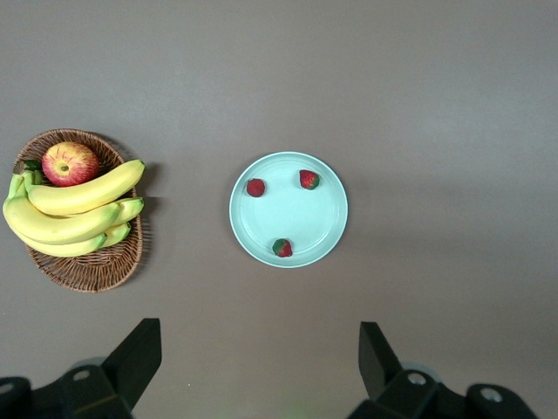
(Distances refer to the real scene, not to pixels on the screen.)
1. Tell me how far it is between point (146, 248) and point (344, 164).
The estimated distance from point (344, 164) to point (146, 248) is 38.1 centimeters.
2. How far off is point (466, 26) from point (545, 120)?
The real-world distance between point (545, 120) and point (466, 26) is approximately 20.6 centimeters.
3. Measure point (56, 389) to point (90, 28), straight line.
distance from point (56, 389) to point (90, 28) is roughly 60.5 centimeters
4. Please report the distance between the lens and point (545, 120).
In this image, the depth of point (545, 120) is roughly 56.0 centimeters.
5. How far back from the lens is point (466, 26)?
The image puts point (466, 26) at a depth of 53.3 centimeters.
